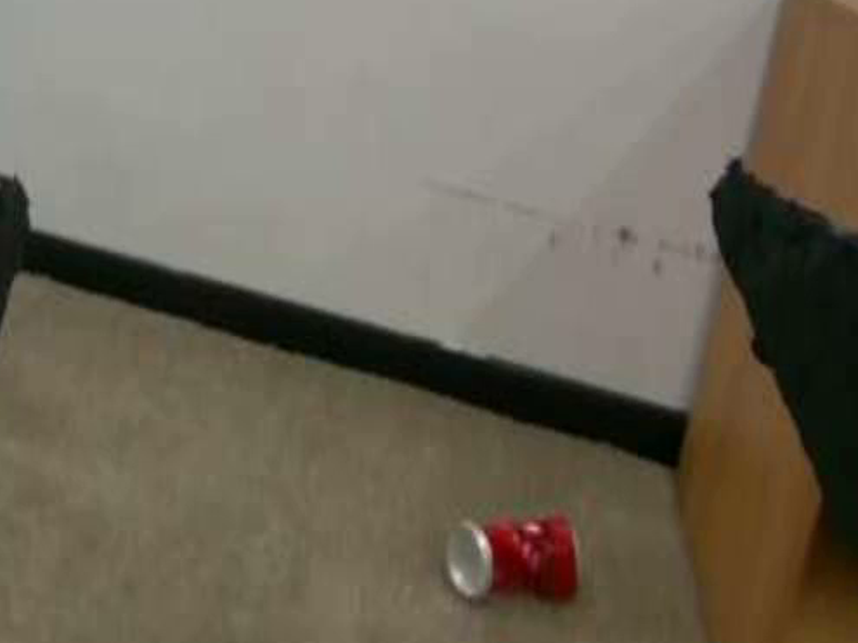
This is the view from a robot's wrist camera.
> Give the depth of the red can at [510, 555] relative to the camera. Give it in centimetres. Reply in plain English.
From the lens, the red can at [510, 555] is about 78.0 centimetres away.
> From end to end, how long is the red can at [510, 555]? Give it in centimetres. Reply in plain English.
The actual length of the red can at [510, 555] is close to 12.0 centimetres.
